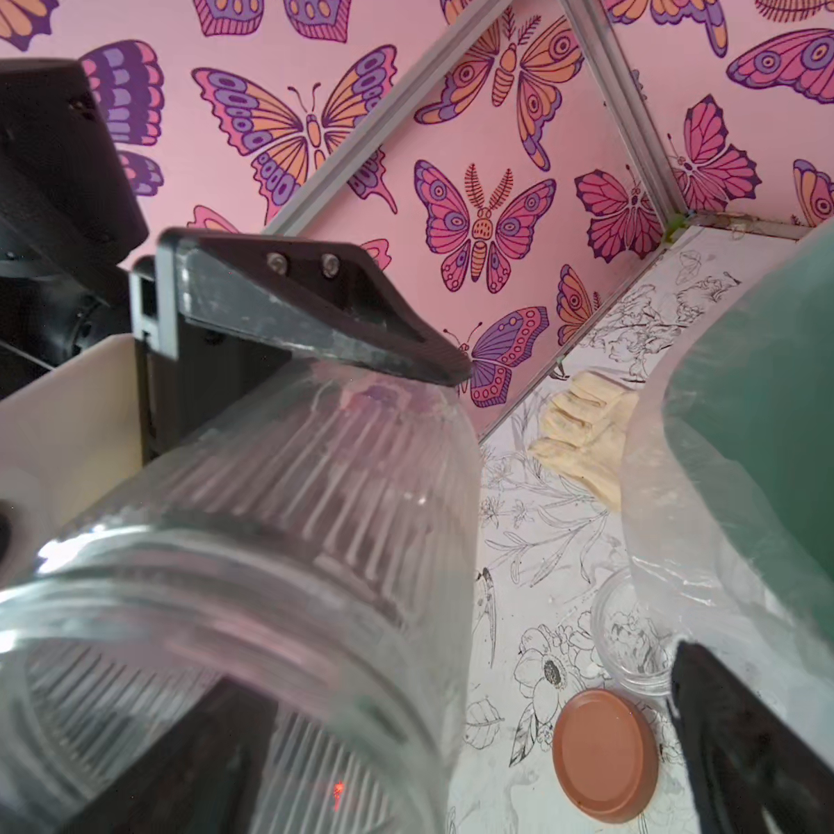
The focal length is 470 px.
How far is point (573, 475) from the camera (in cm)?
56.8
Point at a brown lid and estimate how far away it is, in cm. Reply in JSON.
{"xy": [606, 759], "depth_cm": 36.6}
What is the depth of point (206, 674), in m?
0.07
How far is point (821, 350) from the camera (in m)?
0.22
